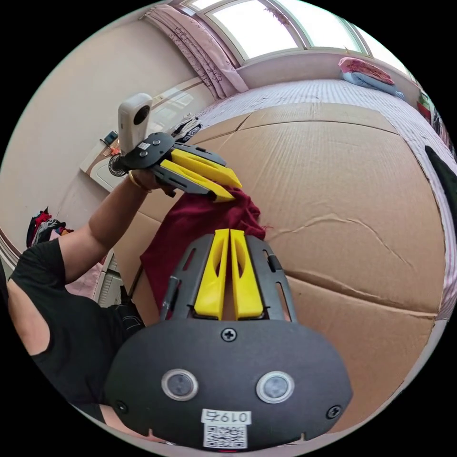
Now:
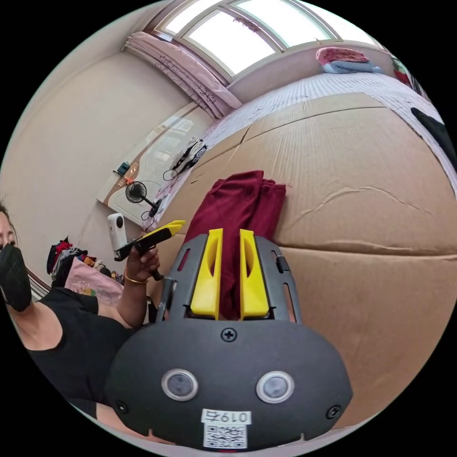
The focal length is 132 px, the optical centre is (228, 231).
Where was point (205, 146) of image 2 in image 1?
[200, 125]
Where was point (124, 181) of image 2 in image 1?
[110, 151]
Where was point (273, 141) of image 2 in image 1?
[270, 137]
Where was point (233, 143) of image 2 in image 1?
[228, 129]
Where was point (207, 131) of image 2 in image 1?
[206, 109]
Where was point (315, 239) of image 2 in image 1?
[286, 263]
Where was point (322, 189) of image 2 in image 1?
[308, 209]
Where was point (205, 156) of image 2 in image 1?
[197, 136]
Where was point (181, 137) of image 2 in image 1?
[178, 110]
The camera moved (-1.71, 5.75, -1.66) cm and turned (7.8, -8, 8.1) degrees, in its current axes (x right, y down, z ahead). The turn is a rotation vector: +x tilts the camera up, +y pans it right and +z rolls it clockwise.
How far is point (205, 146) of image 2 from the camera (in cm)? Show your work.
Same point in image 1: (200, 125)
Lens distortion: too large to triangulate
Estimated depth ≈ 155.6 cm
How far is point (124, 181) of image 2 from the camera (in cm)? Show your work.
Same point in image 1: (110, 151)
Lens distortion: too large to triangulate
Estimated depth ≈ 155.0 cm
